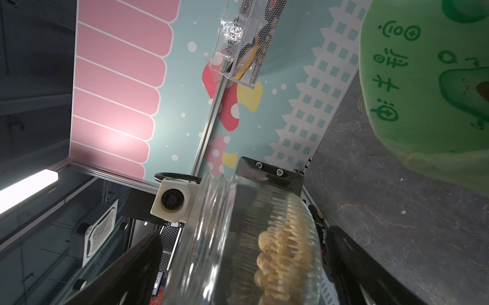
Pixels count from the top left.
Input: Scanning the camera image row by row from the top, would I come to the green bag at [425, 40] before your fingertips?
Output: Yes.
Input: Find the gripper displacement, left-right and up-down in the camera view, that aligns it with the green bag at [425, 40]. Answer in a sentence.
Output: Centering the claw on the green bag means moving it 18.1cm to the right and 10.1cm up.
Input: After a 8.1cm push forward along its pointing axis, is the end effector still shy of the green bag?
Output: Yes.
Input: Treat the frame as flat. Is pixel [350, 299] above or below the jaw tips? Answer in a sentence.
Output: In the frame, pixel [350, 299] is below the jaw tips.
